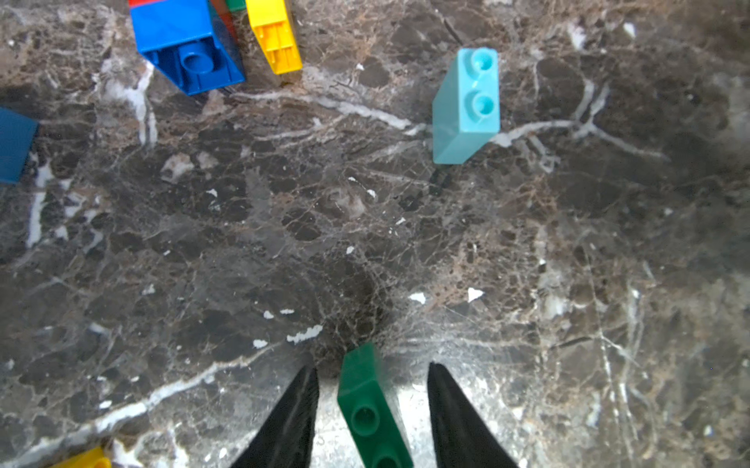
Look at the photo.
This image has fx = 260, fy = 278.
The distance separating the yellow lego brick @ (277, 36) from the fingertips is 5.5 in.
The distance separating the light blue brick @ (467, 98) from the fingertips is 4.1 in.
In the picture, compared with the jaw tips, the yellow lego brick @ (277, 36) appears higher.
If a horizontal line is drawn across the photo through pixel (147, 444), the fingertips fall above it.
